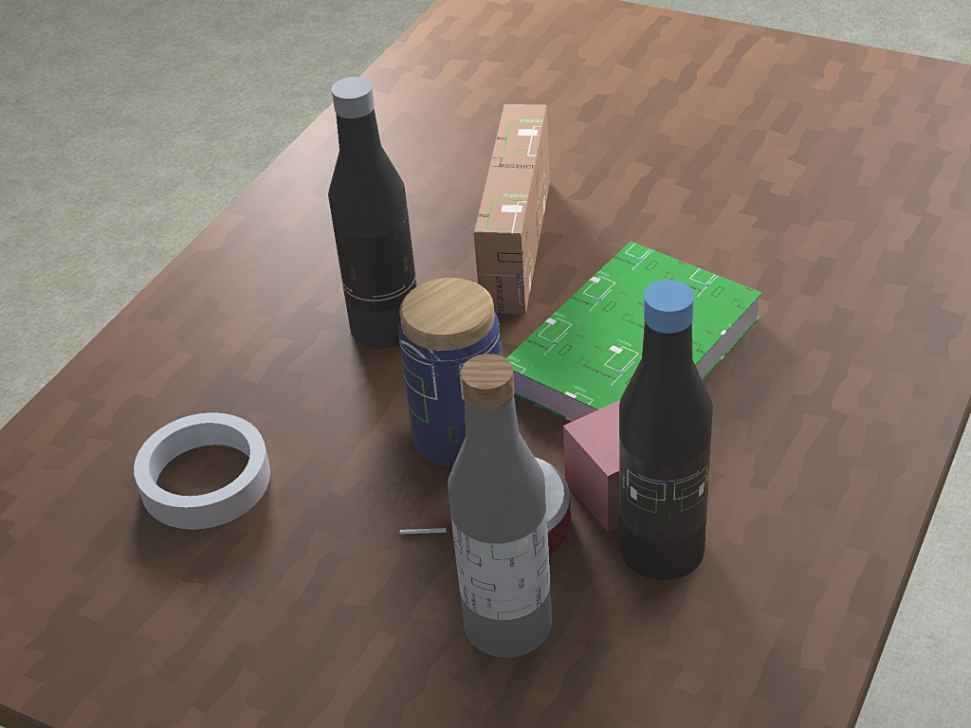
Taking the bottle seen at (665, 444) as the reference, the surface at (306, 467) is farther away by 7.5 in.
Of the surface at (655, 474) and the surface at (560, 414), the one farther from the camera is the surface at (560, 414).
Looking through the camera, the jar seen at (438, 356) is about 40.7 in away.
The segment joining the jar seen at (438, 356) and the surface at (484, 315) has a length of 1.7 in.
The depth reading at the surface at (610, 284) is 47.9 in.
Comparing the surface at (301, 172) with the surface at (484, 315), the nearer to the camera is the surface at (484, 315).
